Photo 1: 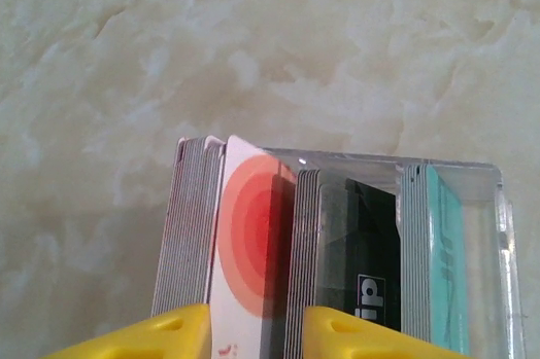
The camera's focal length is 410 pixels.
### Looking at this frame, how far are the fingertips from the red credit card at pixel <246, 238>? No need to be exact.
0.03 metres.

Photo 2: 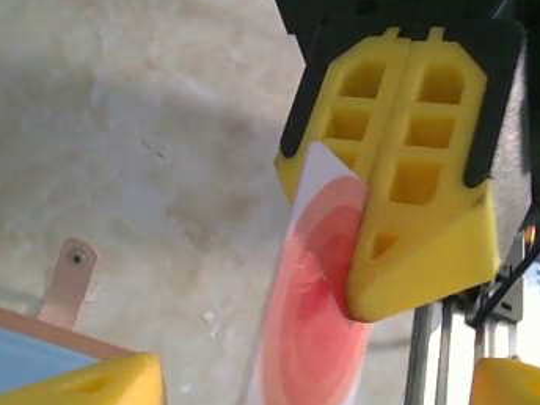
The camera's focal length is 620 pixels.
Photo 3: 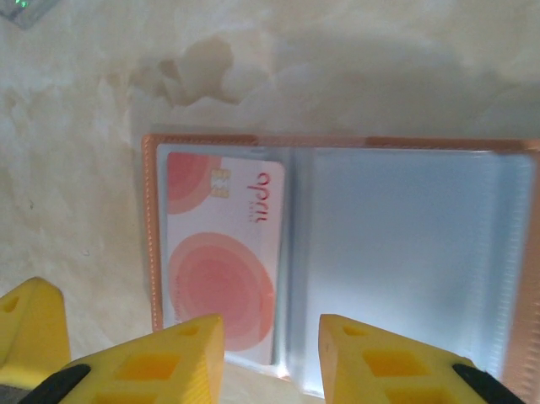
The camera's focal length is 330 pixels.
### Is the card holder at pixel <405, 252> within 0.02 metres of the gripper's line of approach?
No.

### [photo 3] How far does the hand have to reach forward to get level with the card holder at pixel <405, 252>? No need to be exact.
0.02 metres.

